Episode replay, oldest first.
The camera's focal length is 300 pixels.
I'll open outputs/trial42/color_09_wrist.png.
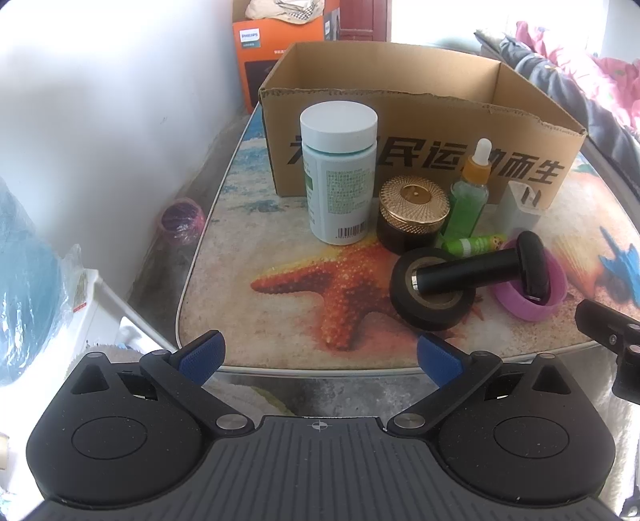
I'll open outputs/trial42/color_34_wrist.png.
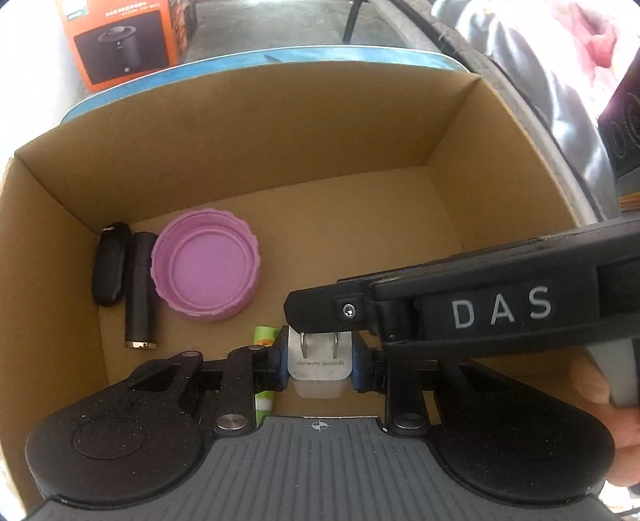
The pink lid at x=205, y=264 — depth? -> 184 mm
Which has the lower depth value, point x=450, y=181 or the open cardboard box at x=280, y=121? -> the open cardboard box at x=280, y=121
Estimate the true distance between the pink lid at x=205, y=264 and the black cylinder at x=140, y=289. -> 47 mm
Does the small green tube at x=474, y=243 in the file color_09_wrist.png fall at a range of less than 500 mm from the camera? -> yes
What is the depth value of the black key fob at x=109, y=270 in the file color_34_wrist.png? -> 169 mm
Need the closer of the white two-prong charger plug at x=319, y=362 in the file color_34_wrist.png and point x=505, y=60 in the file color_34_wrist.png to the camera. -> the white two-prong charger plug at x=319, y=362 in the file color_34_wrist.png
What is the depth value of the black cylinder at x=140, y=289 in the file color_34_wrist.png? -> 166 mm
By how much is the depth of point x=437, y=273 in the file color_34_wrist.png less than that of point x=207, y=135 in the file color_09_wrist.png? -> 1050 mm
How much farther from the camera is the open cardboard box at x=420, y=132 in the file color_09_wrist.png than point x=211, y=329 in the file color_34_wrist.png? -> 27 mm
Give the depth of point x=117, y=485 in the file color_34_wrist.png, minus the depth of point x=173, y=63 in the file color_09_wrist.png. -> -742 mm
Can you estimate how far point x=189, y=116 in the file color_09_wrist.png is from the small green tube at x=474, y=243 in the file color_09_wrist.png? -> 1107 mm
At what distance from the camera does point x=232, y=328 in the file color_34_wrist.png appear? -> 183 mm
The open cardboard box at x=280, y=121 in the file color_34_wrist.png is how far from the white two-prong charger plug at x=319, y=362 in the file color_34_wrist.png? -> 130 mm
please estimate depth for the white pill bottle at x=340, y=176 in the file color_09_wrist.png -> 183 mm
